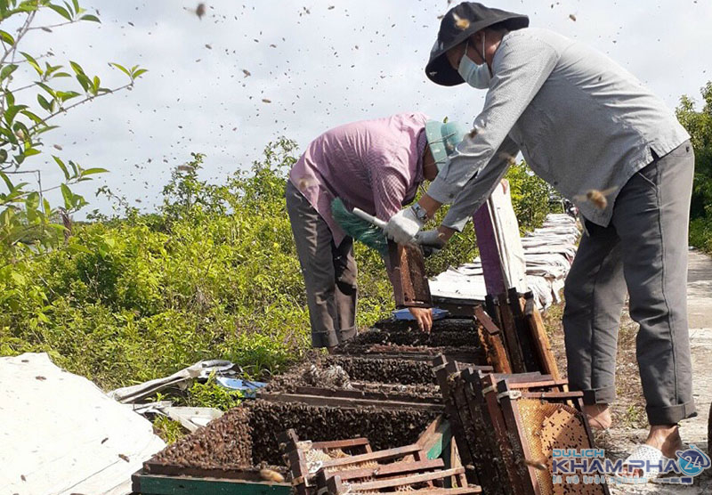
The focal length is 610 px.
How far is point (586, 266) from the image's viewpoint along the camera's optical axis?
2.83 metres

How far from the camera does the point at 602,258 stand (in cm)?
279

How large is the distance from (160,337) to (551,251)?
15.6 feet

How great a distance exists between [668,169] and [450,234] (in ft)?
3.32

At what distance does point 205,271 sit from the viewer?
608 cm

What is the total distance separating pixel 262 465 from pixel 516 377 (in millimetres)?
966

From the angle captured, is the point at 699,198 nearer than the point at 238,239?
No

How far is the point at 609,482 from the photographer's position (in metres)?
2.42

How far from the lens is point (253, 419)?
240cm

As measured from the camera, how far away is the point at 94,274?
6090mm

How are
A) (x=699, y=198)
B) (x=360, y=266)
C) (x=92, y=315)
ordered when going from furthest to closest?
(x=699, y=198), (x=360, y=266), (x=92, y=315)

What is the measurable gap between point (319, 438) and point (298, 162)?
206cm

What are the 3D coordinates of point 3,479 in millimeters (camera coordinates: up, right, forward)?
(-847, -1290, 2211)

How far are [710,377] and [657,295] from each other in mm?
1911

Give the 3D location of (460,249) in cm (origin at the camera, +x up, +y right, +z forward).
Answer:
(-3, 135, 784)

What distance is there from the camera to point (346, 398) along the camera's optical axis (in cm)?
239

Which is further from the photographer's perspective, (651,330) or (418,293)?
(418,293)

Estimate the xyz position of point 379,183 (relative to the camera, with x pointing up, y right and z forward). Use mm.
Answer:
(369, 137, 3504)

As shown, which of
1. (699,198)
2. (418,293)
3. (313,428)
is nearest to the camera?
(313,428)

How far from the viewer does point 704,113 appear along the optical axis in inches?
669

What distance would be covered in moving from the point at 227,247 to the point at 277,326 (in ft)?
5.97

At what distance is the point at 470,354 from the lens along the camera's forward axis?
305cm

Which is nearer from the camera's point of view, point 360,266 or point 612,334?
point 612,334
